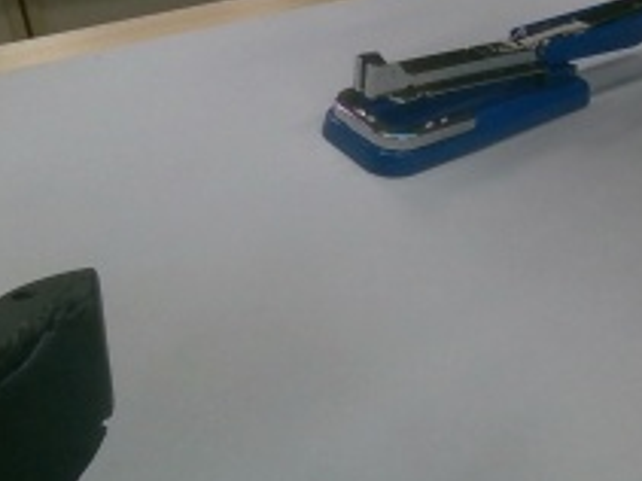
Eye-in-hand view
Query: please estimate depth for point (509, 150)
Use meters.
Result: I'd estimate 0.294 m.
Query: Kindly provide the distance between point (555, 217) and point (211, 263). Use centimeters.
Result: My estimate is 13.2 cm.
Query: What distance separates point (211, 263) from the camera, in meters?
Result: Somewhere near 0.232 m.
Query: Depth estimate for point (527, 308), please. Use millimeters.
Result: Maybe 213 mm.
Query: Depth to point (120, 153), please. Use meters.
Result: Approximately 0.291 m.
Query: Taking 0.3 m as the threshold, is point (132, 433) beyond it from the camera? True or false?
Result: false
